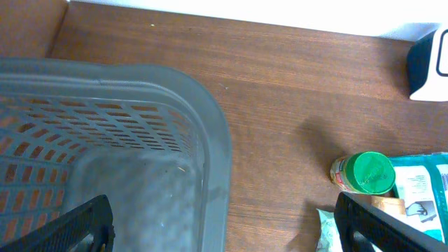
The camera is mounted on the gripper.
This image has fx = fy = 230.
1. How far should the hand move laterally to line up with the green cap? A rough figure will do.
Right by 23 centimeters.
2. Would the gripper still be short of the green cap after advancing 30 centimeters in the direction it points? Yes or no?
No.
